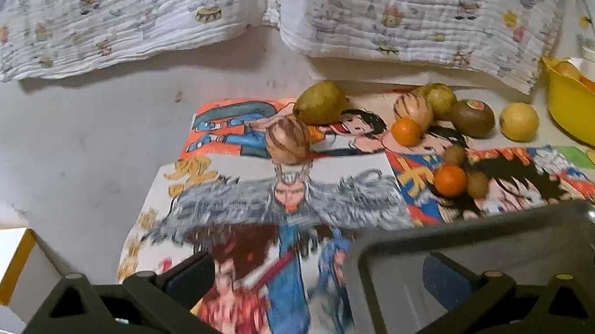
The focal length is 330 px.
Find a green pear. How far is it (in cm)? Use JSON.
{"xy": [319, 101], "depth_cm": 40.8}
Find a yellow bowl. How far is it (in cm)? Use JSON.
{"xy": [589, 117], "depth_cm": 35.7}
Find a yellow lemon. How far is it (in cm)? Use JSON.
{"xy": [519, 121], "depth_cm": 38.2}
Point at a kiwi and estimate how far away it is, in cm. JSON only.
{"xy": [472, 118], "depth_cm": 38.9}
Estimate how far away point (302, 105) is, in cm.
41.1
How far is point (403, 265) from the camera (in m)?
0.24
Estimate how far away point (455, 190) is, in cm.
30.2
